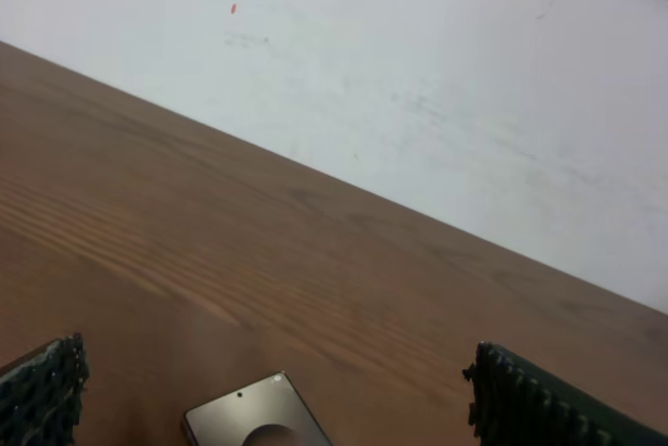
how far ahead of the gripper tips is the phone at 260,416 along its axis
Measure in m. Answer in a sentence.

Only counting the approach direction, the phone at 260,416 is forward of the fingertip plane by 0.103 m.

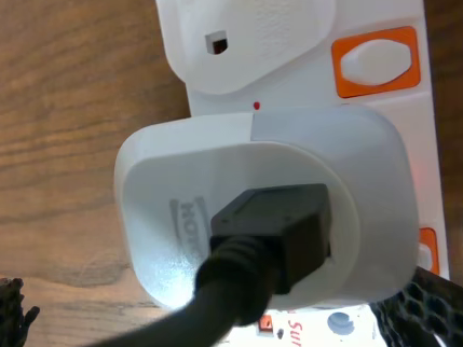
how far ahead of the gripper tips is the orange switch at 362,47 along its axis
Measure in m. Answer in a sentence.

Only counting the approach direction, the orange switch at 362,47 is forward of the fingertip plane by 0.024 m.

